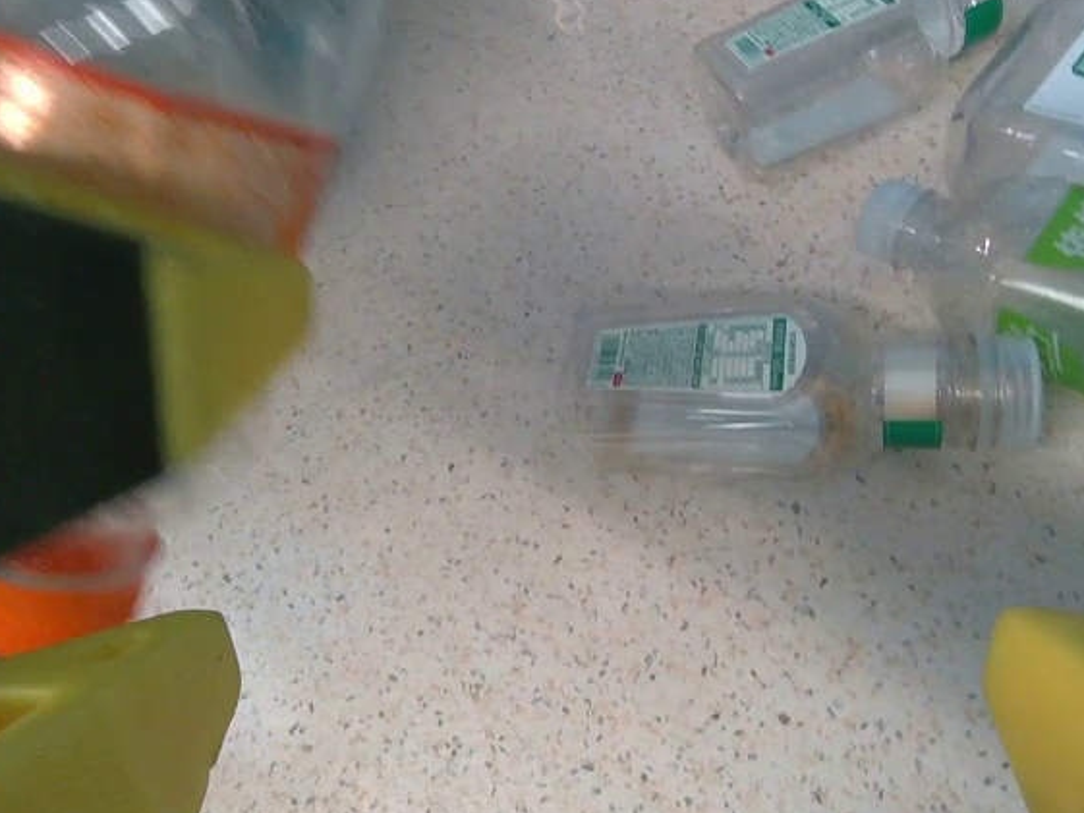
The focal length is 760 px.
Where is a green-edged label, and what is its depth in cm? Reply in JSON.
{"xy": [899, 435], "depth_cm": 25.4}
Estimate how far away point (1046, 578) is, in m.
0.247
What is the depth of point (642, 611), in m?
0.285
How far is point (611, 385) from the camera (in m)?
0.272
